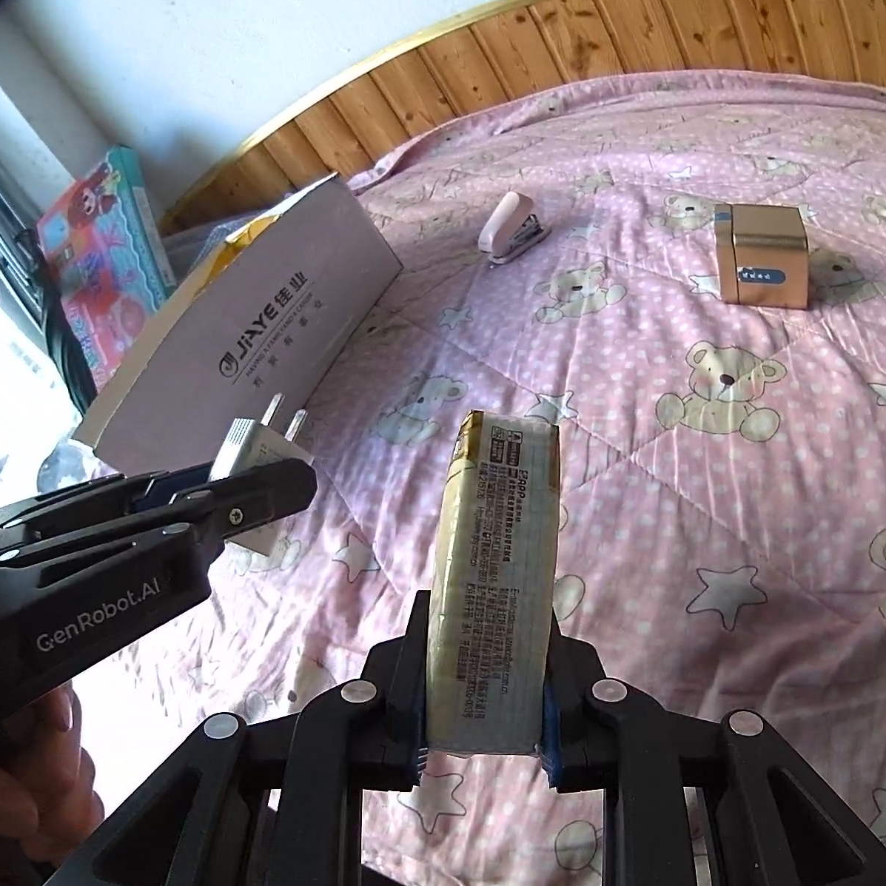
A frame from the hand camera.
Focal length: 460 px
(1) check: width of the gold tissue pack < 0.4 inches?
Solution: Nope
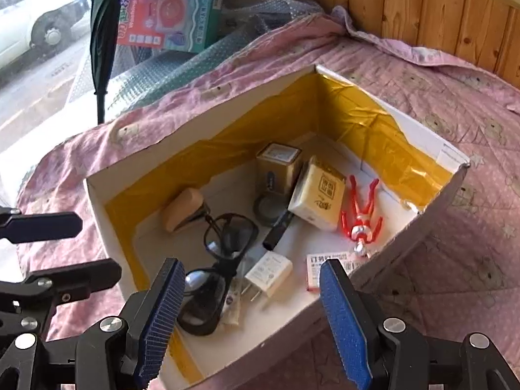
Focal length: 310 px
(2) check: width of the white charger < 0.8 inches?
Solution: Nope
